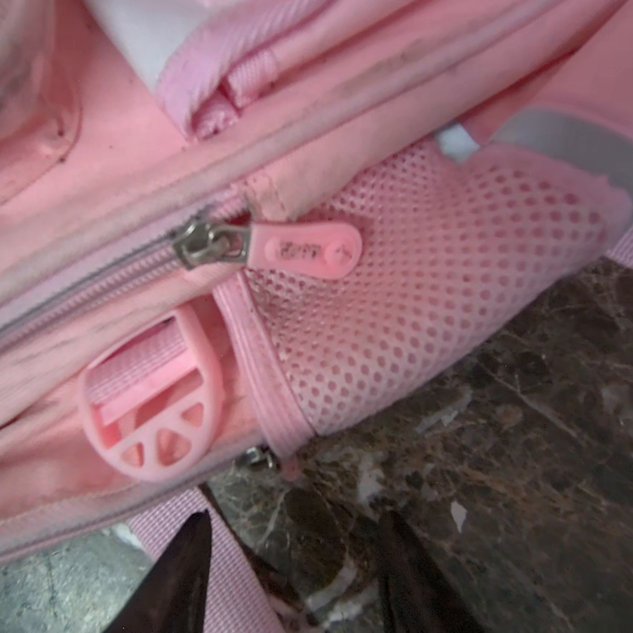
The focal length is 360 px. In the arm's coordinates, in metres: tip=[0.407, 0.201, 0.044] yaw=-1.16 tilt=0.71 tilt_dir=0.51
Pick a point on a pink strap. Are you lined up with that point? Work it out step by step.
Pink strap: pixel (155, 524)
Where the gripper would land, going straight down: (294, 505)
Error right in the picture ≈ -0.045 m
Error up in the picture ≈ -0.004 m
Picture right, in the arm's axes = (cos(yaw), sin(yaw)) = (cos(-1.16), sin(-1.16)) = (0.399, -0.917)
Picture up, in the arm's axes = (-sin(yaw), cos(yaw)) = (0.917, 0.399)
Move = error right * picture right + error up * picture up = -0.045 * (0.399, -0.917) + (-0.004) * (0.917, 0.399) = (-0.022, 0.040) m
Target = tip + move = (0.407, 0.201) + (-0.022, 0.040) = (0.385, 0.241) m
Distance to move = sqrt((-0.022)^2 + 0.040^2) = 0.046 m
Lined up (within 0.02 m)? 0.046 >= 0.02, so no
